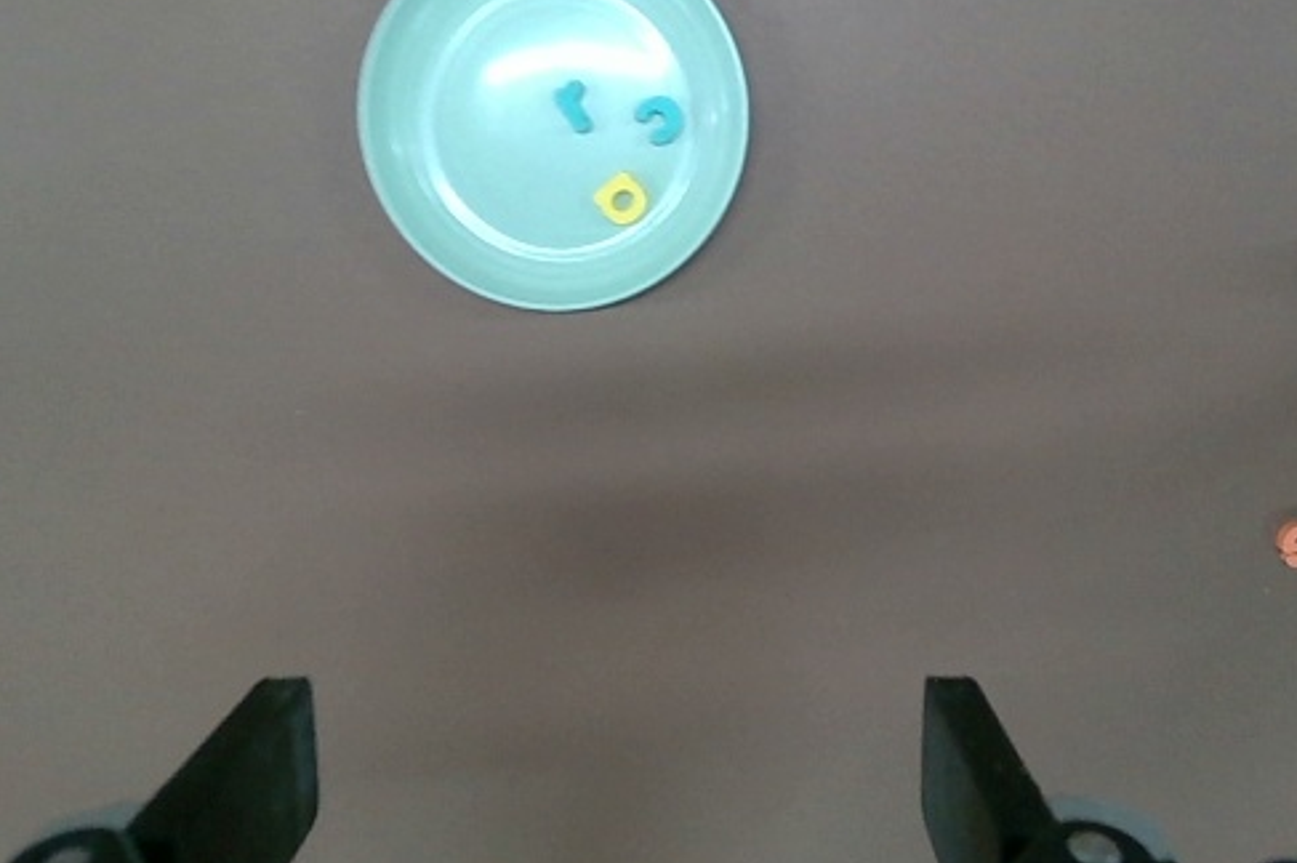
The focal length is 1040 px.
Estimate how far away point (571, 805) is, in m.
0.610
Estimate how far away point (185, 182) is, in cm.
55.3
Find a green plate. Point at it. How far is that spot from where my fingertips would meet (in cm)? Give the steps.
Where the fingertips would meet: at (622, 700), depth ≈ 16.4 cm
Green plate: at (552, 78), depth ≈ 53.8 cm
Forward = object depth - fingertip depth = 53.8 - 16.4 = 37.4 cm
Right of the fingertips ≈ -6.0 cm
Down from the fingertips ≈ -18.3 cm
Straight-line distance = √(forward² + right² + down²) = √(37.4² + (-6.0)² + (-18.3)²) = 42.1 cm
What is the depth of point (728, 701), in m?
0.600
